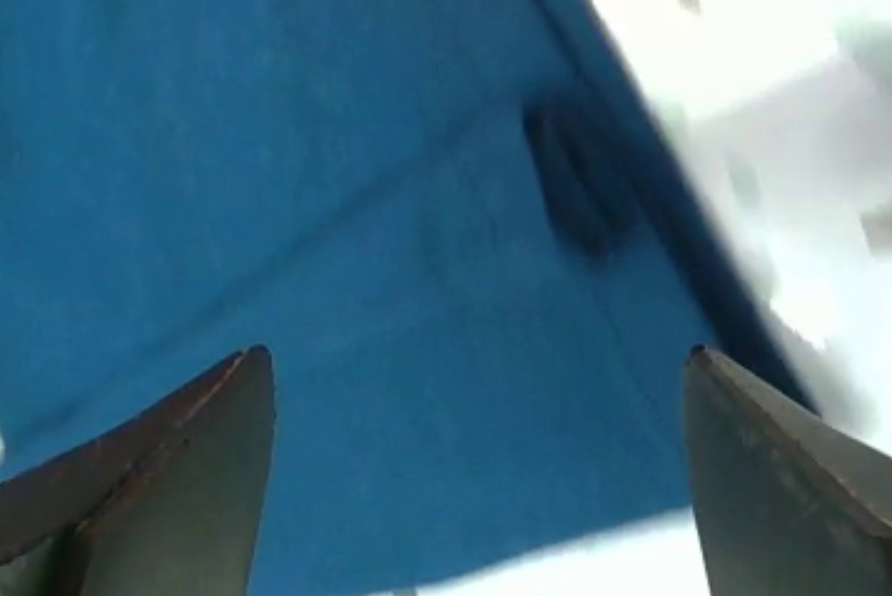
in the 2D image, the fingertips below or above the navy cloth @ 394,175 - Below.
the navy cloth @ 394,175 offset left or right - Left: 2 centimeters.
